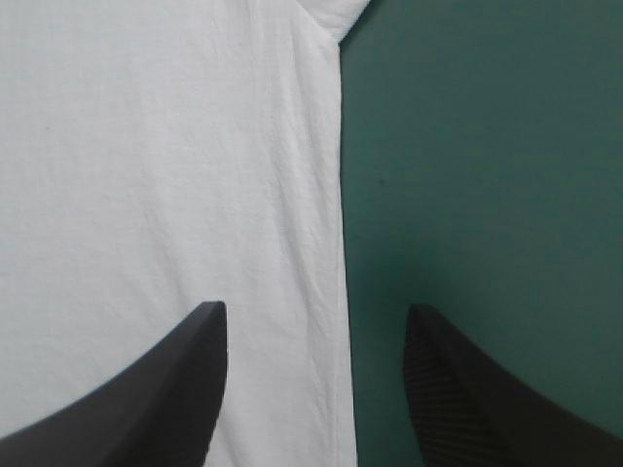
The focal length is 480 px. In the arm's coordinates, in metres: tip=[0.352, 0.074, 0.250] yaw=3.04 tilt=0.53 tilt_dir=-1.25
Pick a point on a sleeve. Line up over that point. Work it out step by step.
Sleeve: at (336, 15)
Going straight down, the gripper lands at: (376, 297)
Offset right in the image ≈ -0.026 m
Offset up in the image ≈ 0.176 m
Image right, in the arm's axes = (cos(yaw), sin(yaw)) = (cos(3.04), sin(3.04)) = (-0.995, 0.101)
Image up, in the arm's axes = (-sin(yaw), cos(yaw)) = (-0.101, -0.995)
Move = offset right × image right + offset up × image up = -0.026 × (-0.995, 0.101) + 0.176 × (-0.101, -0.995) = (0.008, -0.178) m
New position = tip + move = (0.352, 0.074) + (0.008, -0.178) = (0.360, -0.104) m
Length of the move = √(0.008² + (-0.178)²) = 0.178 m
Lined up already (within 0.02 m)? 0.178 ≥ 0.02, so no
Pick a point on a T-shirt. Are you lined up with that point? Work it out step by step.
T-shirt: at (169, 126)
Going straight down, the gripper lands at: (376, 297)
Offset right in the image ≈ -0.135 m
Offset up in the image ≈ 0.107 m
Image right, in the arm's axes = (cos(yaw), sin(yaw)) = (cos(3.04), sin(3.04)) = (-0.995, 0.101)
Image up, in the arm's axes = (-sin(yaw), cos(yaw)) = (-0.101, -0.995)
Move = offset right × image right + offset up × image up = -0.135 × (-0.995, 0.101) + 0.107 × (-0.101, -0.995) = (0.124, -0.120) m
New position = tip + move = (0.352, 0.074) + (0.124, -0.120) = (0.476, -0.046) m
Length of the move = √(0.124² + (-0.120)²) = 0.173 m
Lined up (within 0.02 m)? 0.173 ≥ 0.02, so no
